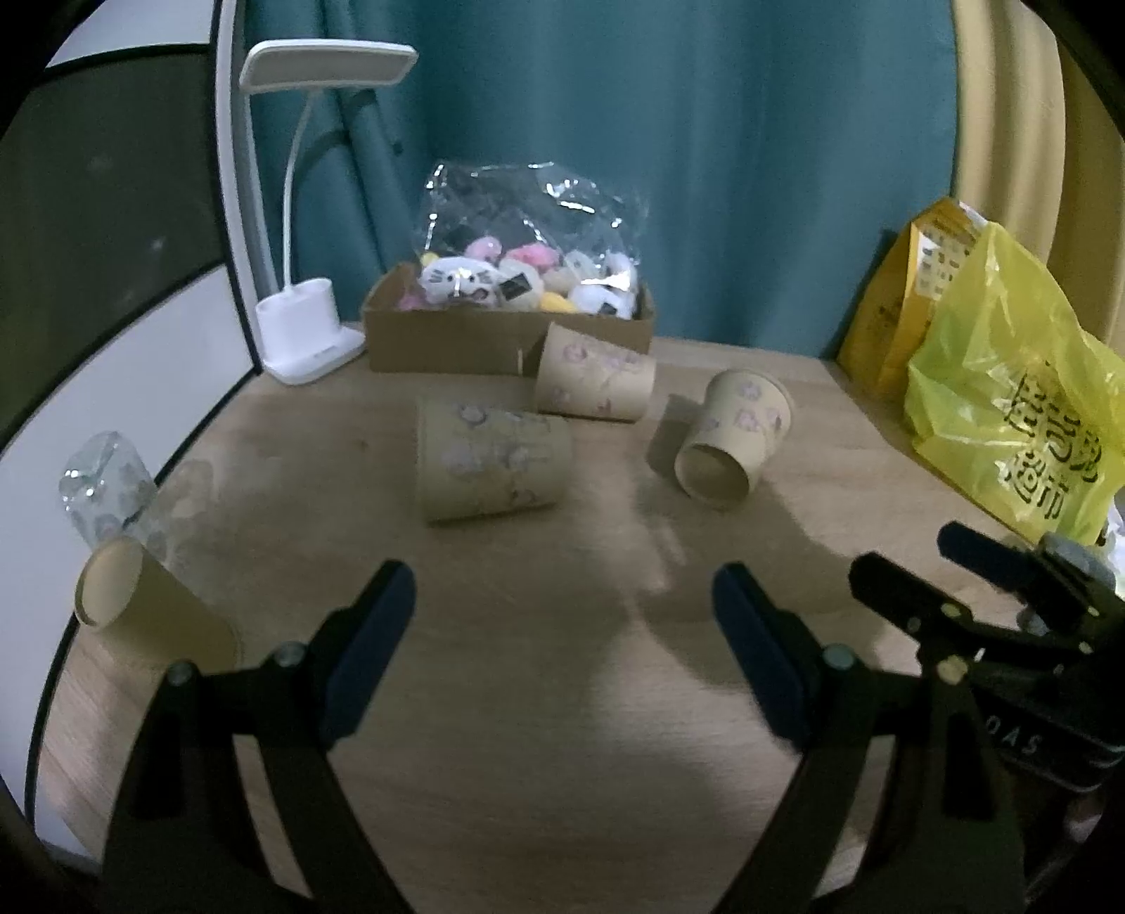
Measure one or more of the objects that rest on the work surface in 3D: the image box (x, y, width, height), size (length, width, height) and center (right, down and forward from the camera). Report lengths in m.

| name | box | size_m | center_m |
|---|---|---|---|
| brown paper cup | [417, 401, 155, 121] | [0.083, 0.040, 0.065] | [-0.037, 0.010, 0.235] |

